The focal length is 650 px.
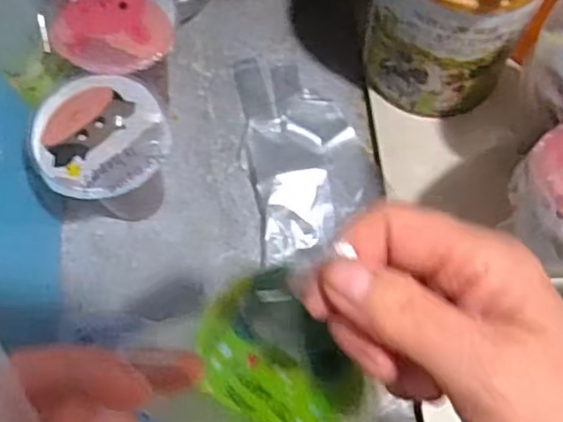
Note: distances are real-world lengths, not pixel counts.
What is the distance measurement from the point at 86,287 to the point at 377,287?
398 mm

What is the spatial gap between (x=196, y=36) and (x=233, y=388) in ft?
1.334

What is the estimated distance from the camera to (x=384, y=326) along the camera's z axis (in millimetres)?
201

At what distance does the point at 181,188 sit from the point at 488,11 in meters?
0.294

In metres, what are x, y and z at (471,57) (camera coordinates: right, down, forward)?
(0.146, -0.117, 0.491)

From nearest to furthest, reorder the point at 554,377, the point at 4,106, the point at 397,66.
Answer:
1. the point at 554,377
2. the point at 4,106
3. the point at 397,66

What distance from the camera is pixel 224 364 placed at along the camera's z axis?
31.7cm

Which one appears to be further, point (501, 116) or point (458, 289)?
point (501, 116)

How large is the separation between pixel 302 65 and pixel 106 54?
20.3 centimetres

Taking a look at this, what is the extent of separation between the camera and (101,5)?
0.484 m

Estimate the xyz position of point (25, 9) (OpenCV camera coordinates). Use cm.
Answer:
(-18.8, -14.9, 48.3)

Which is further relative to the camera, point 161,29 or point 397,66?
point 397,66

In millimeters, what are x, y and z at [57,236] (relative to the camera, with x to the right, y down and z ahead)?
(-182, 20, 540)

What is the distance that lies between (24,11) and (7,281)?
0.200m

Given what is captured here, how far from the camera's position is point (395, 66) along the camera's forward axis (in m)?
0.540

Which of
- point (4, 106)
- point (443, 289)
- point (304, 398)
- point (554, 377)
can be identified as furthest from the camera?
point (4, 106)

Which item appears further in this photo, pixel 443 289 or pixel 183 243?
pixel 183 243

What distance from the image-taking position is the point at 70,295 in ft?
1.802

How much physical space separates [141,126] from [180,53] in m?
0.191

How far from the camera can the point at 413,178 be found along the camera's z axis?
22.09 inches

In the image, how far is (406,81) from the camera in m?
0.545

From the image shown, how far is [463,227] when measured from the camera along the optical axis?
213 millimetres

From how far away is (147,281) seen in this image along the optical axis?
0.557m
